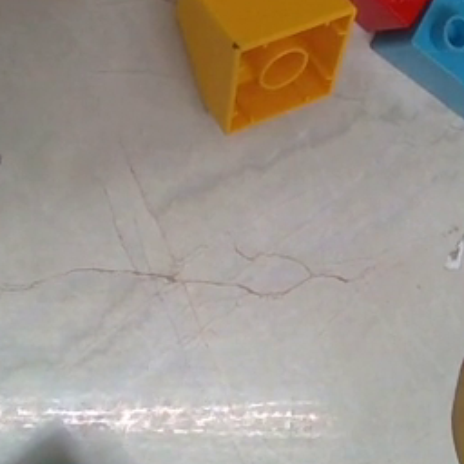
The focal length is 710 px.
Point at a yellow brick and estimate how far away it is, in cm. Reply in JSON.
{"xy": [263, 17], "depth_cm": 15.7}
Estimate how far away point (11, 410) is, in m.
0.171
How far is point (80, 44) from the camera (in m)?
0.172
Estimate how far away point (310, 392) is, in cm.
19.8
